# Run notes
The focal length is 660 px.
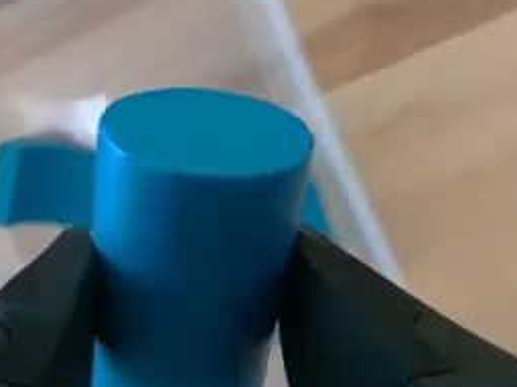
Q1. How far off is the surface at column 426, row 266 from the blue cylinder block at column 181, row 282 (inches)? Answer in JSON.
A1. {"answer_in": 6.9}

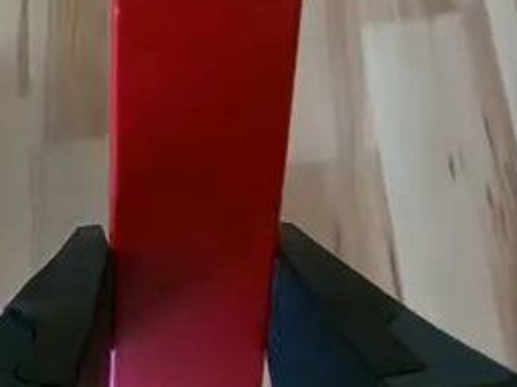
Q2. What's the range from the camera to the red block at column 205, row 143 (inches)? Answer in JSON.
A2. {"answer_in": 3.5}

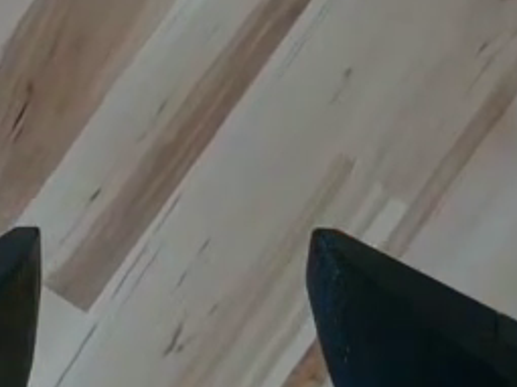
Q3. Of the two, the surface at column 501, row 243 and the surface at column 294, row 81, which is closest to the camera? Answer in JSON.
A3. {"answer": "surface at column 294, row 81"}

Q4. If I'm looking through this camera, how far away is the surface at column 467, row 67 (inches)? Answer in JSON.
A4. {"answer_in": 11.7}

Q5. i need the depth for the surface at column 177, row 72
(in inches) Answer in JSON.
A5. {"answer_in": 10.1}

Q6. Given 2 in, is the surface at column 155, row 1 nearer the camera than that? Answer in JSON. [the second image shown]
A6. {"answer": false}

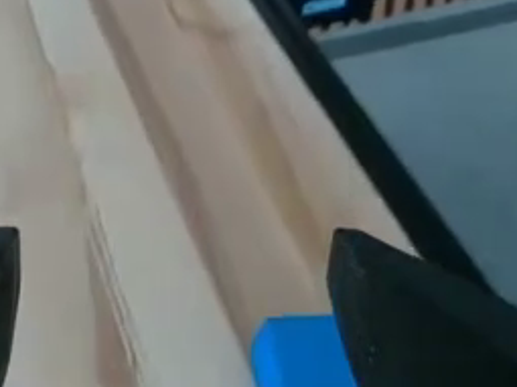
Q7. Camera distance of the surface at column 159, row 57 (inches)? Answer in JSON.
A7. {"answer_in": 14.3}

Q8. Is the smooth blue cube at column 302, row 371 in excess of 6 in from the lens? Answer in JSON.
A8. {"answer": true}

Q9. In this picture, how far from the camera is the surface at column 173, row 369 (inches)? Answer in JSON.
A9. {"answer_in": 10.3}

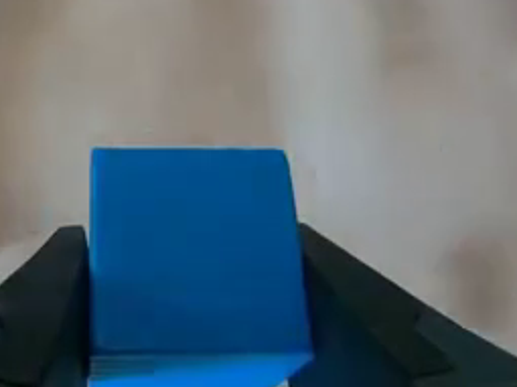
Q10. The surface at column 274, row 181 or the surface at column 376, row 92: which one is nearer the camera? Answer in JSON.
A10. {"answer": "surface at column 274, row 181"}

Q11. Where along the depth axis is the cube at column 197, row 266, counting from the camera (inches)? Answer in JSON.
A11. {"answer_in": 3.6}

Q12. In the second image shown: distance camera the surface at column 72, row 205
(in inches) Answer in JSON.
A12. {"answer_in": 9.7}

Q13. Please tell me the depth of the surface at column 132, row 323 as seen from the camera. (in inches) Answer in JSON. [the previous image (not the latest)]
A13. {"answer_in": 10.6}

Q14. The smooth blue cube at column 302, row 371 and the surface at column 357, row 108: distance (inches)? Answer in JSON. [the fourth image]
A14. {"answer_in": 6.5}

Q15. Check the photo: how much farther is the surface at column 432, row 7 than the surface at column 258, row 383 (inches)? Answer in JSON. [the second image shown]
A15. {"answer_in": 5.9}

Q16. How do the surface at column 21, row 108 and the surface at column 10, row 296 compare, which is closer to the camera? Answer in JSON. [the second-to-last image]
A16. {"answer": "surface at column 10, row 296"}

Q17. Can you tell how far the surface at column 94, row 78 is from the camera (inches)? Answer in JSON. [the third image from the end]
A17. {"answer_in": 9.7}

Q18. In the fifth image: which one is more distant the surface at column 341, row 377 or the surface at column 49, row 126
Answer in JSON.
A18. {"answer": "surface at column 49, row 126"}

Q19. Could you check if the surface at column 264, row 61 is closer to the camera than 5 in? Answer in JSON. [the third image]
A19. {"answer": false}

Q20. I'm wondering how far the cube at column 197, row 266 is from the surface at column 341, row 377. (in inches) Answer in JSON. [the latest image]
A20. {"answer_in": 0.9}

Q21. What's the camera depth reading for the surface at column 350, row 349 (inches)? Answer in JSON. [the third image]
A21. {"answer_in": 3.8}

